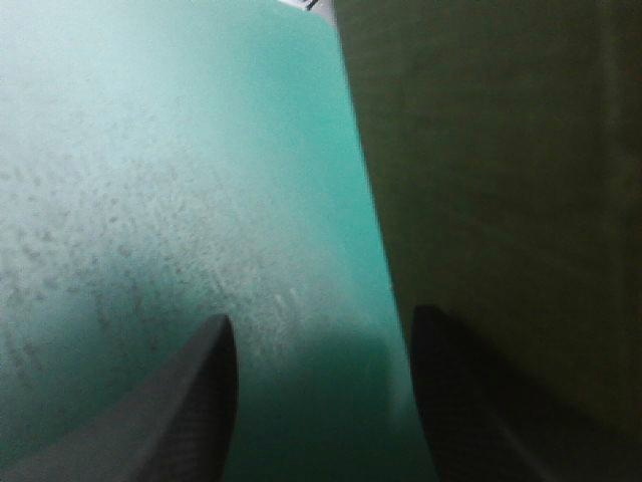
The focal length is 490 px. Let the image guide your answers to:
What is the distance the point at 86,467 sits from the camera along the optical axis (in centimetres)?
6.4

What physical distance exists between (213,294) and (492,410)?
32.2 centimetres

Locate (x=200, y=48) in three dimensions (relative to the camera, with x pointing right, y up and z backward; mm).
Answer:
(-128, 184, -546)

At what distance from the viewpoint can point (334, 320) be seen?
0.425 m

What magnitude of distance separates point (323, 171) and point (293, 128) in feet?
0.216

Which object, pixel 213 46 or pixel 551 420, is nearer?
pixel 551 420

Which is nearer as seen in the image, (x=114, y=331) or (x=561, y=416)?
(x=561, y=416)

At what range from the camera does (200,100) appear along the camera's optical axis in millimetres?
495

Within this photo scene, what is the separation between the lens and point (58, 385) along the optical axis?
0.269 meters

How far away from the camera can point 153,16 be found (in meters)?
0.518

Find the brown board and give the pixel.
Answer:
(502, 180)

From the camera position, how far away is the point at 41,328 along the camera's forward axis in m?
0.279

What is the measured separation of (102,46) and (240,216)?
0.625 ft

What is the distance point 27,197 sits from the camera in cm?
31.5

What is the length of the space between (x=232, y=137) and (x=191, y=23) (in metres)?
0.162

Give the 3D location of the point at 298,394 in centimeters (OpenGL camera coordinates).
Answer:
(-1.4, -13.0, -36.3)

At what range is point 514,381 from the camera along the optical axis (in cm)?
8.3

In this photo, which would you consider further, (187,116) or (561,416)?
(187,116)
